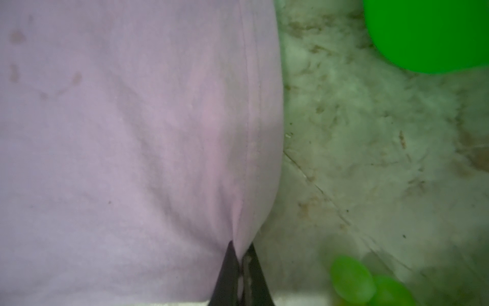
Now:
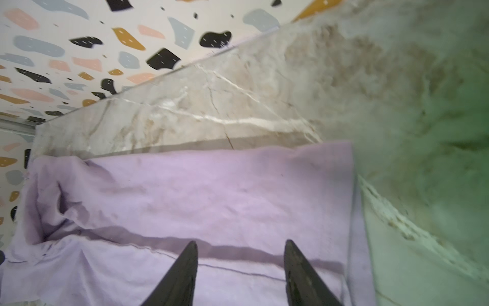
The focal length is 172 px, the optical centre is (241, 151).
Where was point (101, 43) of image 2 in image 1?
out of view
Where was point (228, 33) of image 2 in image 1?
out of view
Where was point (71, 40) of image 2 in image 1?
out of view
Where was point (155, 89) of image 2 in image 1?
out of view
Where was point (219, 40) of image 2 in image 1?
out of view
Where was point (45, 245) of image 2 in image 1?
out of view
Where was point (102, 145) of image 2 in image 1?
out of view
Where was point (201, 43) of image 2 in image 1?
out of view
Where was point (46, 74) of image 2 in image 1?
out of view
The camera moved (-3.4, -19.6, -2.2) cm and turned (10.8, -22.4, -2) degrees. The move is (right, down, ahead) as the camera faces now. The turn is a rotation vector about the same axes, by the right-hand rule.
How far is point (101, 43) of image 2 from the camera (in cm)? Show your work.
In image 1: out of view, so can't triangulate
Depth by eye ≈ 24.6 cm
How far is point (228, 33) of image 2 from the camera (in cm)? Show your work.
In image 1: out of view, so can't triangulate
Depth by eye ≈ 23.0 cm
